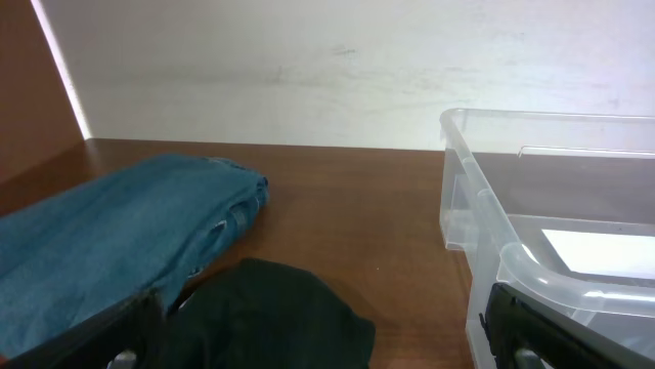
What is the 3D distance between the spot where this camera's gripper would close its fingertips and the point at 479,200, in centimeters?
15.9

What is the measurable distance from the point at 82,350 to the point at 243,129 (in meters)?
0.600

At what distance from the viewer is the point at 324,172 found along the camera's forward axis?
0.542 meters

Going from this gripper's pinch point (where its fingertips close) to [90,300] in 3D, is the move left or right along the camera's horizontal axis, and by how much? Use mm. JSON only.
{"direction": "left", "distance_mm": 178}

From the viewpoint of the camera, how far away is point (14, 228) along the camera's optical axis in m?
0.325

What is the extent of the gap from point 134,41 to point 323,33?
1.087 feet

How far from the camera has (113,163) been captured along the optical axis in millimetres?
575

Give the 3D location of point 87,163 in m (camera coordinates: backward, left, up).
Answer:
(-0.576, 0.423, 0.038)

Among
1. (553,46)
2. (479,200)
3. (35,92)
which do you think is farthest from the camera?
(35,92)

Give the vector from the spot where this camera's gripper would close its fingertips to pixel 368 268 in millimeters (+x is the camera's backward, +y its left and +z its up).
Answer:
(-255, -43, -53)

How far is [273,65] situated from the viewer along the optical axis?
0.568 meters

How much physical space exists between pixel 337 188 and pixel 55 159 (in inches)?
20.36

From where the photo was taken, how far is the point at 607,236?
0.384 meters

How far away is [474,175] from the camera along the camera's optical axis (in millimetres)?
247

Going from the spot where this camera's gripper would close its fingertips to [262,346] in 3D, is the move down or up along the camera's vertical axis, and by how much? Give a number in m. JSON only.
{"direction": "down", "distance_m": 0.078}

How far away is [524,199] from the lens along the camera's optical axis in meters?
0.413

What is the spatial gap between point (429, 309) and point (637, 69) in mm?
533

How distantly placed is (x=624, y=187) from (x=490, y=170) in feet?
0.523

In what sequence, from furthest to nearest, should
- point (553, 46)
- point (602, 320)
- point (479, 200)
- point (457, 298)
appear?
point (553, 46) > point (457, 298) > point (479, 200) > point (602, 320)

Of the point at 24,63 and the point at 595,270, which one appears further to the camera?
the point at 24,63

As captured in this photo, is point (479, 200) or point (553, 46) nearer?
point (479, 200)

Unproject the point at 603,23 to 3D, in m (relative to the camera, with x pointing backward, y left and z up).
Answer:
(-0.489, -0.407, 0.241)

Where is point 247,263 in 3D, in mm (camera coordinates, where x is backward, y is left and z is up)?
(-306, 76, -72)

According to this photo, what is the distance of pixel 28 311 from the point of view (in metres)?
0.246

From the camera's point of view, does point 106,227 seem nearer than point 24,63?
Yes

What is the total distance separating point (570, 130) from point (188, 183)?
434 millimetres

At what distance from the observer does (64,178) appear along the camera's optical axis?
0.528 meters
